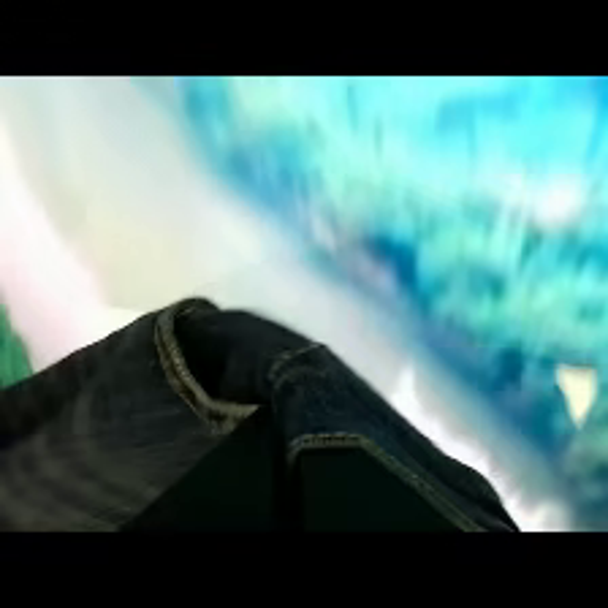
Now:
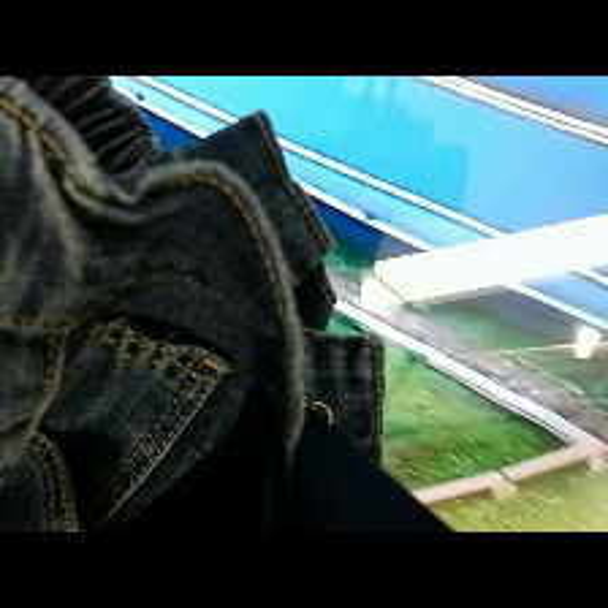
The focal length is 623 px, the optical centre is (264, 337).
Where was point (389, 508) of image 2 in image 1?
on the gripper
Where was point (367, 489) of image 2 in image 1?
on the gripper
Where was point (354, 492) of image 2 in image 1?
on the gripper
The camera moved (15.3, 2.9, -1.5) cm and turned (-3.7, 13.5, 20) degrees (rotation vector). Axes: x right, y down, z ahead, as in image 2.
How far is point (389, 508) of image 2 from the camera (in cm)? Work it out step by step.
Same point in image 1: it moves with the camera, so can't triangulate
Depth ≈ 10.6 cm
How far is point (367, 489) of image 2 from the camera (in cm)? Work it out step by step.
Same point in image 1: it moves with the camera, so can't triangulate
Depth ≈ 11.3 cm
